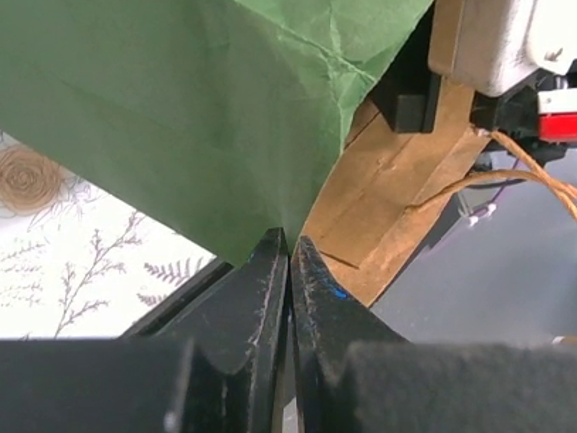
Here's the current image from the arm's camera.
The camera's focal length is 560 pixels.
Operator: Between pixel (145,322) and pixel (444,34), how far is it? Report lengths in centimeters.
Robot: 28.3 cm.
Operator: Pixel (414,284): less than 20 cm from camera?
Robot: No.
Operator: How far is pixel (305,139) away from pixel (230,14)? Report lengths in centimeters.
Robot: 3.0 cm.
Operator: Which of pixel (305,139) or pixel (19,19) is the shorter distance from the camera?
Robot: Pixel (305,139).
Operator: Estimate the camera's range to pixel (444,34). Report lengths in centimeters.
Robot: 15.5 cm.
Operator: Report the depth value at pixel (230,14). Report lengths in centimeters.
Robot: 11.1 cm.
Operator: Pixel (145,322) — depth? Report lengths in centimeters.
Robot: 37.0 cm.
